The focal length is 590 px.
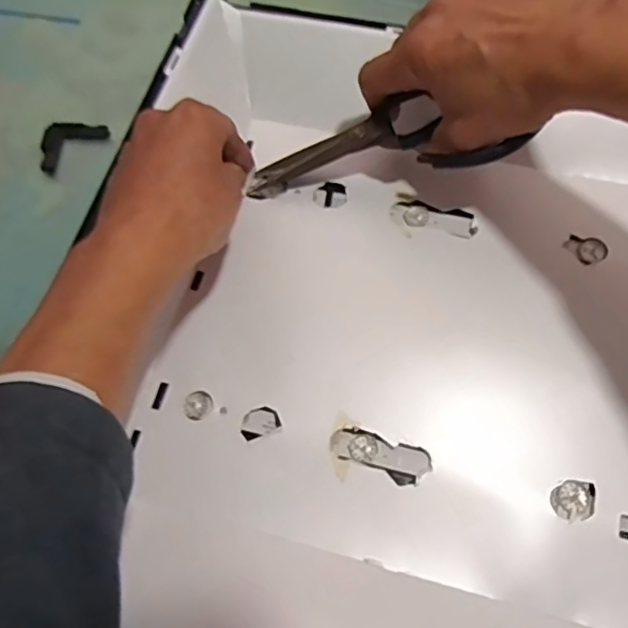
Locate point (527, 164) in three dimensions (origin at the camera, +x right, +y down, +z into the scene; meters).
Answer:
(0.146, -0.102, 0.406)

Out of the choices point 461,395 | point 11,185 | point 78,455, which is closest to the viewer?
point 78,455

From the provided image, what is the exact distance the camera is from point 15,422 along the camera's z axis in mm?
212

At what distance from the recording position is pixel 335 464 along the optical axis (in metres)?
0.336

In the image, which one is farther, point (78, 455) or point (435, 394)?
point (435, 394)

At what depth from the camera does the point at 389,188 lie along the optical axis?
40.9 centimetres

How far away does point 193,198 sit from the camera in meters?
0.303

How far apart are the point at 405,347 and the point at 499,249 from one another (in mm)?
92

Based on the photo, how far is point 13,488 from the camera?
0.199 m

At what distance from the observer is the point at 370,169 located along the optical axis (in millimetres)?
414

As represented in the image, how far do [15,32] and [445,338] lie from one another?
42.8 cm

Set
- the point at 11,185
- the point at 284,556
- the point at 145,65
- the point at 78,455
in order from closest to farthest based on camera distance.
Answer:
the point at 78,455, the point at 284,556, the point at 11,185, the point at 145,65

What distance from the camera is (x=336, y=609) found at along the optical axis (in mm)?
298

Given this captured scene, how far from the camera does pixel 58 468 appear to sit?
21.1 cm

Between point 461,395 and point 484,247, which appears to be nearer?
point 461,395

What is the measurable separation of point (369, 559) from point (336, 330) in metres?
0.132

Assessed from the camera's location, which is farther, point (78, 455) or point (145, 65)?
point (145, 65)

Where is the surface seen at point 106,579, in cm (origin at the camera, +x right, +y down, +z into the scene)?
(-7.7, 9.9, 22.1)

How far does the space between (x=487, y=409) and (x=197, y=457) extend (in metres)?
0.168

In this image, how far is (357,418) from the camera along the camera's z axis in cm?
34.4

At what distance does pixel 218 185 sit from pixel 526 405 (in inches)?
8.38

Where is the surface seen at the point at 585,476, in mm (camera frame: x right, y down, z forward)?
(149, 89, 328)

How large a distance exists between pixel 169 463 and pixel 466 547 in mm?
169
